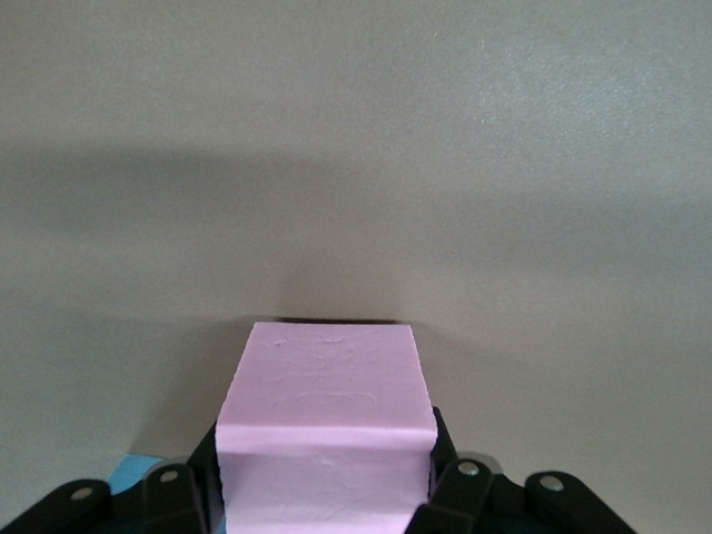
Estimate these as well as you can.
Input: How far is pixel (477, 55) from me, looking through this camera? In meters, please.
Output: 0.152 m
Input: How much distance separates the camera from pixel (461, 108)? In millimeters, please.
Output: 157 mm
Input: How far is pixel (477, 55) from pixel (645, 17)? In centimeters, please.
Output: 5.9 cm
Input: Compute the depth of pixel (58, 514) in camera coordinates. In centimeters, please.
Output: 9.6 cm
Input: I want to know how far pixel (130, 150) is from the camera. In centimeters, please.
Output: 16.1 cm
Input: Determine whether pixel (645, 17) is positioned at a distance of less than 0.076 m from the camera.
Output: No
